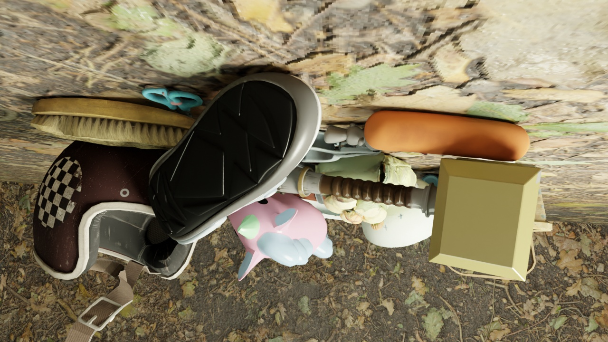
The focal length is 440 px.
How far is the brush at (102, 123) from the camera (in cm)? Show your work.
Opposite edges: (31, 113), (186, 131)
True size parallel to the image plane ≈ 16.9 cm
Apparent size = √((186 − 31)² + (131 − 113)²) = 156 px
Distance from the camera = focal length × true size / apparent size = 440 × 16.9 / 156 = 47.7 cm
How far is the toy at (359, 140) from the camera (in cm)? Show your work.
Opposite edges: (323, 138), (400, 151)
True size parallel to the image plane ≈ 8.6 cm
Apparent size = √((400 − 323)² + (151 − 138)²) = 78 px
Distance from the camera = focal length × true size / apparent size = 440 × 8.6 / 78 = 48.5 cm
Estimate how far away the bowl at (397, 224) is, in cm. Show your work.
Opposite edges: (361, 223), (431, 232)
True size parallel to the image plane ≈ 12.7 cm
Apparent size = √((431 − 361)² + (232 − 223)²) = 71 px
Distance from the camera = focal length × true size / apparent size = 440 × 12.7 / 71 = 78.7 cm
